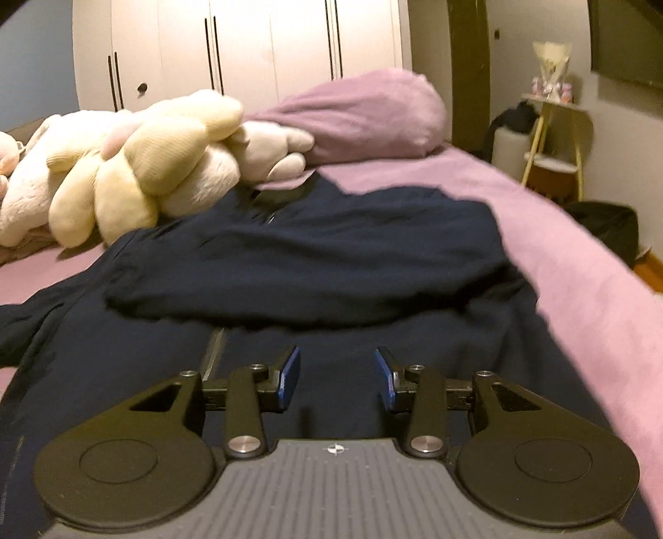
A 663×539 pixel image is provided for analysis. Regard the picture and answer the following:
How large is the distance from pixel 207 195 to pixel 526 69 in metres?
2.715

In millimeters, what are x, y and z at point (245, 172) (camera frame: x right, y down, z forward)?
(-198, -226, 615)

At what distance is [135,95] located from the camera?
160.7 centimetres

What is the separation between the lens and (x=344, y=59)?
168.9 centimetres

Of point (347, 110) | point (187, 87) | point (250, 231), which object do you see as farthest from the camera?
point (187, 87)

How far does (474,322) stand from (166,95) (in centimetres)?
238.7

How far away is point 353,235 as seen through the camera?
0.342 m

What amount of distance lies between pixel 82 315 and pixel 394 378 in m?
0.357

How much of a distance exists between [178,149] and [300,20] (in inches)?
72.02

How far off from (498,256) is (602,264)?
209 millimetres

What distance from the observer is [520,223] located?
38.5 cm

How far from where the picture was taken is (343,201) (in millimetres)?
428

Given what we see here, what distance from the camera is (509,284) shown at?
8.69 inches

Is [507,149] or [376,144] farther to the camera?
[507,149]

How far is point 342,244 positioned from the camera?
12.38 inches

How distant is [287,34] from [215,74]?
1.844ft

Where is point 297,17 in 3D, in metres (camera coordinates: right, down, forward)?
(-0.269, -1.728, 1.483)

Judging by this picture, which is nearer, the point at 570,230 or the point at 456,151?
the point at 570,230

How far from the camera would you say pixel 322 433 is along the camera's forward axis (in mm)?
155

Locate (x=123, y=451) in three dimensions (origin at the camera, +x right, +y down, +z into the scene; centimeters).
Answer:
(-4.3, 3.5, 4.3)

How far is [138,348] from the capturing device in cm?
22.8

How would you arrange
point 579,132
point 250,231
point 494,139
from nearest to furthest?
point 250,231 < point 579,132 < point 494,139
